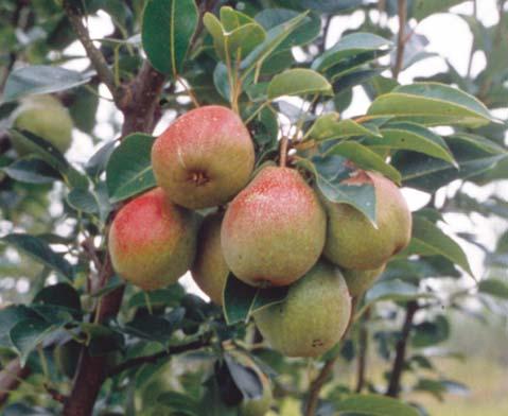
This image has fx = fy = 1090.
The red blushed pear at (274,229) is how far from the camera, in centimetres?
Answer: Approximately 67.9 cm.
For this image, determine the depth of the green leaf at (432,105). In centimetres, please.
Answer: It's roughly 71.3 cm from the lens.
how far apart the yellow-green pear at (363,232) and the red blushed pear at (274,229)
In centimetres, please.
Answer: Just about 5.9 cm.
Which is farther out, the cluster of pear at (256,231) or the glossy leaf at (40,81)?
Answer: the glossy leaf
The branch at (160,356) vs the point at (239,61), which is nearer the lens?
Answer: The closer one is the point at (239,61).
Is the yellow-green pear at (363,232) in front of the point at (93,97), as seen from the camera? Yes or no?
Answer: yes
